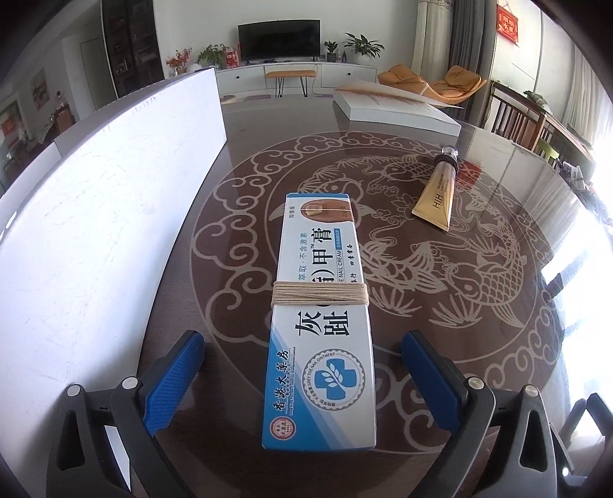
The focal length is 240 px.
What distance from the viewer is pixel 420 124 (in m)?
0.296

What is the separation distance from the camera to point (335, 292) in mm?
103

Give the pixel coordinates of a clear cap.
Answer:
(450,151)

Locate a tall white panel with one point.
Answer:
(95, 214)

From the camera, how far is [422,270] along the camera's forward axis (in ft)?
0.463

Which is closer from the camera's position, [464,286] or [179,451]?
[179,451]

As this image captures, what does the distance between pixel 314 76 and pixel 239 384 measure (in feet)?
8.275

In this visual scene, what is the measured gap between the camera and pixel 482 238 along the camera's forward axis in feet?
0.522

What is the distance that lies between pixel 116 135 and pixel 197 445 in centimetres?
16.3

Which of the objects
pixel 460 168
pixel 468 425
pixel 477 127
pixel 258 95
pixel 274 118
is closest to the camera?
pixel 468 425

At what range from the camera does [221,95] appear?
82.54 inches

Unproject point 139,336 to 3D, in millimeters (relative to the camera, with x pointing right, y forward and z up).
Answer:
(-94, 110, -41)

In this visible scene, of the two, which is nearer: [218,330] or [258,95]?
[218,330]

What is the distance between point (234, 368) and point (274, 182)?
15.4 cm

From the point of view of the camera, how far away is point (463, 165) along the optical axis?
9.25 inches

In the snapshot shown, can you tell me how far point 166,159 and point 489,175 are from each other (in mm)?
373

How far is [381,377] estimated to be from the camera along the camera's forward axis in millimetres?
104

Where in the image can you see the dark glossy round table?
(504, 348)

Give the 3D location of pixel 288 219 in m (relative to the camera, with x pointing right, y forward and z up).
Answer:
(-0.007, 0.135, 0.027)

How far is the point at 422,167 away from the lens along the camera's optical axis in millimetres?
220

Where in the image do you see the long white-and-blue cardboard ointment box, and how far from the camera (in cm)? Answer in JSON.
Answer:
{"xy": [320, 310], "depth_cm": 9.9}
